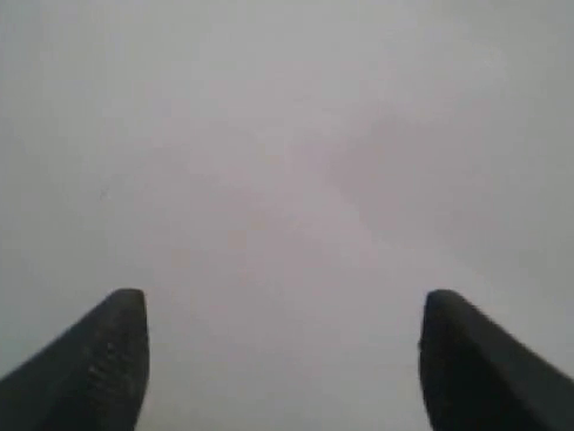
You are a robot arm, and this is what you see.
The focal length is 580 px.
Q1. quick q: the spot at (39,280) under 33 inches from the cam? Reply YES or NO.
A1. YES

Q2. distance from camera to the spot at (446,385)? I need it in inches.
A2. 4.2 inches

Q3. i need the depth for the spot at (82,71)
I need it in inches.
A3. 12.0 inches

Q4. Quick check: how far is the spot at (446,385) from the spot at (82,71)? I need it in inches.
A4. 10.3 inches

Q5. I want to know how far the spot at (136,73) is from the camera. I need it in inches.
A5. 11.6 inches

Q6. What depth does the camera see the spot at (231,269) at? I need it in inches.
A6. 12.6 inches

